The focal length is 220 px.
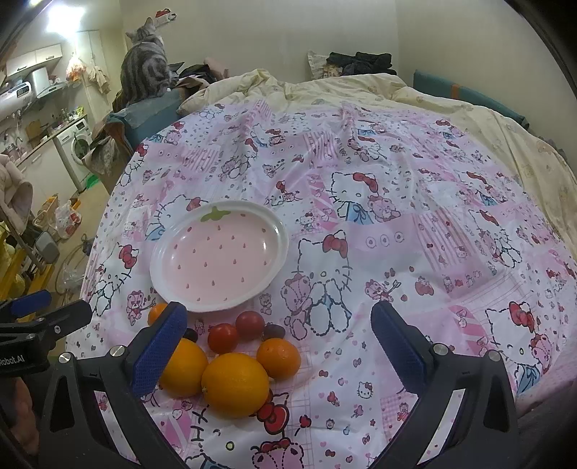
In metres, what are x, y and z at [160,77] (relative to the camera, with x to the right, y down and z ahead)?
(-0.397, -0.543, 0.513)

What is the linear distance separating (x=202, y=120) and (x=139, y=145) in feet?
0.730

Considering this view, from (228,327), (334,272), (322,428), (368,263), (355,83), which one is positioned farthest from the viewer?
(355,83)

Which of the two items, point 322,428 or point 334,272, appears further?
point 334,272

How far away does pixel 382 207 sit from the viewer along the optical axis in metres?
0.325

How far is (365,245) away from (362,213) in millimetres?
58

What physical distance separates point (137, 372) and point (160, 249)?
277 millimetres

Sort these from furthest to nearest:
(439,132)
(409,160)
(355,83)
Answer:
(355,83) > (439,132) > (409,160)

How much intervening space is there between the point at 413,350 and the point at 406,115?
34.90 inches

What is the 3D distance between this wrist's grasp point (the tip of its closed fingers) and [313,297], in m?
0.118

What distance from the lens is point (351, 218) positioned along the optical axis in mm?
304

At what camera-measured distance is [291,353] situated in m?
0.184

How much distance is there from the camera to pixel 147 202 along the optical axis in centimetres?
38.9

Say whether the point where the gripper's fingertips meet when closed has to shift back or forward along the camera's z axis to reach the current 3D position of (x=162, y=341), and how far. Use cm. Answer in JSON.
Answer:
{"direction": "back", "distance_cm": 5.1}

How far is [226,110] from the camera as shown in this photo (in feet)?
2.199

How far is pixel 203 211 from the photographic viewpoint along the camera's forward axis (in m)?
0.352

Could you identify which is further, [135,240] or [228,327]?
[135,240]

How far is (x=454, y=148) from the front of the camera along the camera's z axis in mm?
468

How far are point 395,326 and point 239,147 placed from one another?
1.644 feet

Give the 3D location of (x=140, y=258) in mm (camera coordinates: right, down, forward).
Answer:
(-218, 28, 300)

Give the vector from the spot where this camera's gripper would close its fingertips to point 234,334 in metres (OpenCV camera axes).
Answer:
(-0.047, 0.060, 0.083)

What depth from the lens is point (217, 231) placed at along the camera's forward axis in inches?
13.72

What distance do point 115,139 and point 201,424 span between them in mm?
642

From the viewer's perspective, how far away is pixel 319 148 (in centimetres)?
46.3

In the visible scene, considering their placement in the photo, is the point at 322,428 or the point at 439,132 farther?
the point at 439,132

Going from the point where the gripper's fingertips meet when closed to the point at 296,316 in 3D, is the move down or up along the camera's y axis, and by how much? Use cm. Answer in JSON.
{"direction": "down", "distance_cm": 4.6}

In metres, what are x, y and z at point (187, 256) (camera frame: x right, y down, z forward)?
(-0.140, 0.024, 0.317)
